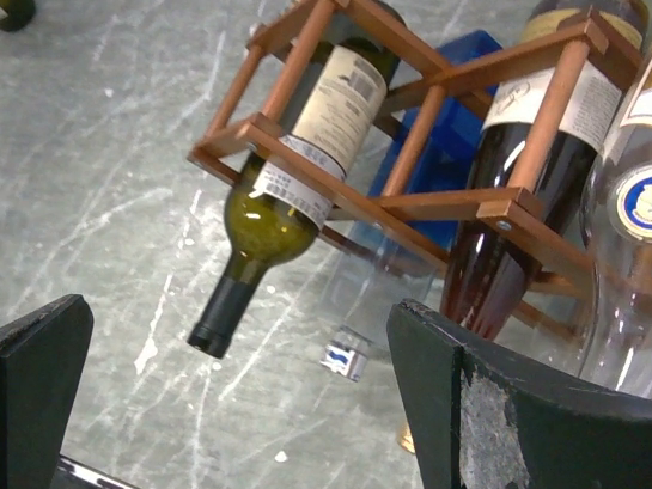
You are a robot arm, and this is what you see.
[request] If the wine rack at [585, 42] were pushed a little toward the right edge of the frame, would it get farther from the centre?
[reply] yes
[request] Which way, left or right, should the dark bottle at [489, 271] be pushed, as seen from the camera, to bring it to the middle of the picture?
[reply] left
